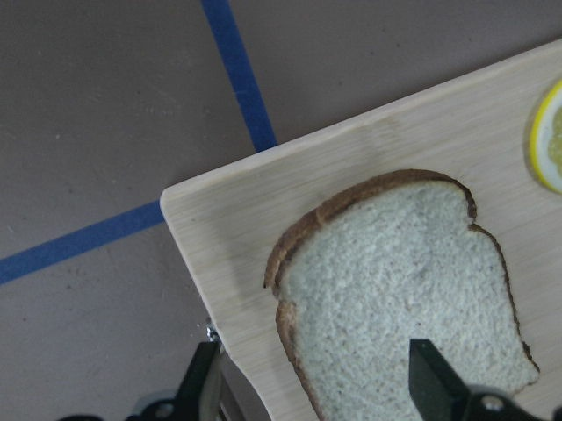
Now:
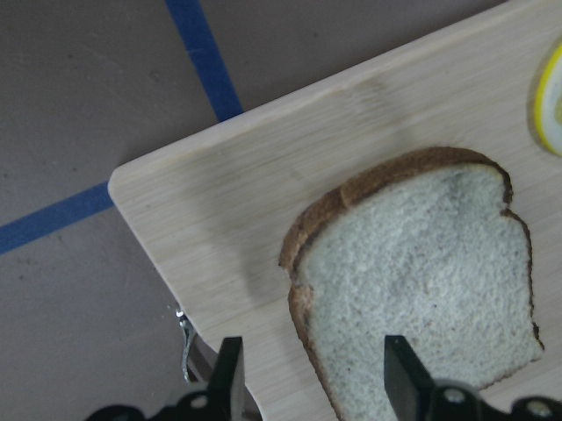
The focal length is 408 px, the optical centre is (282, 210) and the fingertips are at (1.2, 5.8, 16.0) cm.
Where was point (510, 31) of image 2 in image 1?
[504, 82]
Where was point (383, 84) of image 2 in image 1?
[398, 122]
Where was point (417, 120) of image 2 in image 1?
[428, 154]
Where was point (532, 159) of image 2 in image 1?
[532, 194]
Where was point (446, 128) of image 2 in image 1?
[453, 162]
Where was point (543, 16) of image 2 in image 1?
[530, 71]
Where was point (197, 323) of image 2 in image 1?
[225, 338]
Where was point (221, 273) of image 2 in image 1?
[252, 287]
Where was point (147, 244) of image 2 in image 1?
[189, 256]
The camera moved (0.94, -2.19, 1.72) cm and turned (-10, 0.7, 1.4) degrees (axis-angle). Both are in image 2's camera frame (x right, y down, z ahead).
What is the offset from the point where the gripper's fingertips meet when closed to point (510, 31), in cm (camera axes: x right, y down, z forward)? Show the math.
Same point in image 1: (504, 82)
Lens distortion: small
Without the rotation = (504, 82) rotated by (10, -0.7, -1.4) degrees = (510, -6)
Parallax in y = -6 - 31 = -37 px
Pixels from centre = -6 - 210 = -216 px
Depth = (focal length · move down - pixels from centre · move ahead) / parallax = (408 · (-2.19) - (-216) · 1.72) / (-37) = (-893.52 - (-371.52)) / (-37) = -522 / (-37) = 14.1 cm
Right of the camera = (x - centre x) · depth / focal length = (510 - 282) · 14.1 / 408 = 7.9 cm
Down from the camera = (y - centre y) · depth / focal length = (31 - 210) · 14.1 / 408 = -6.2 cm
From the fingertips = (right, down, depth) - fingertips = (7.9, -6.2, 14.1) - (1.2, 5.8, 16.0) = (6.7, -12.0, -1.9) cm
Between the fingers? no
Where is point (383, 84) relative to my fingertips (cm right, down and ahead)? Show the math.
Same point in image 1: (398, 122)
Lens distortion: small
Without the rotation = (398, 122) rotated by (10, -0.7, -1.4) degrees = (396, 41)
Parallax in y = 41 - 84 = -43 px
Pixels from centre = 41 - 210 = -169 px
Depth = (focal length · move down - pixels from centre · move ahead) / parallax = (408 · (-2.19) - (-169) · 1.72) / (-43) = (-893.52 - (-290.68)) / (-43) = -602.84 / (-43) = 14.0 cm
Right of the camera = (x - centre x) · depth / focal length = (383 - 282) · 14.0 / 408 = 3.5 cm
Down from the camera = (y - centre y) · depth / focal length = (84 - 210) · 14.0 / 408 = -4.3 cm
From the fingertips = (right, down, depth) - fingertips = (3.5, -4.3, 14.0) - (1.2, 5.8, 16.0) = (2.3, -10.1, -2.0) cm
Between the fingers? no
